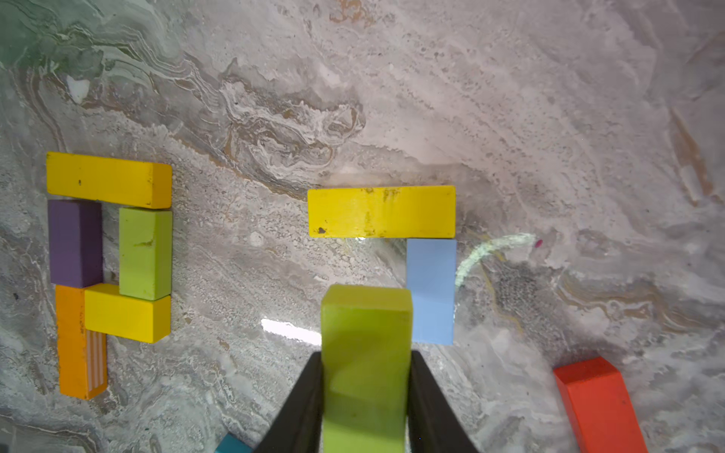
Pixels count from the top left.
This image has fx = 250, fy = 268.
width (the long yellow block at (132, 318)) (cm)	3.0
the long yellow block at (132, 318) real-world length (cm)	6.3
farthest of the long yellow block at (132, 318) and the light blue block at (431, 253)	long yellow block
